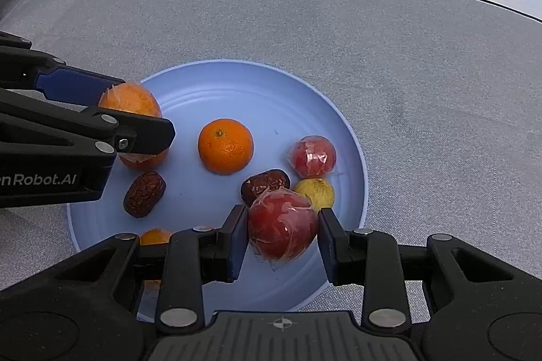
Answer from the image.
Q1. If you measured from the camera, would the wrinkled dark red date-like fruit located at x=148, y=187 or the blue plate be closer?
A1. wrinkled dark red date-like fruit

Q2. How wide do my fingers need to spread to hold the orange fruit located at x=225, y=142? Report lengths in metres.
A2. 0.037

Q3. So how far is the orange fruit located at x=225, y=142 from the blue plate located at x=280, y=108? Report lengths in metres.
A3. 0.063

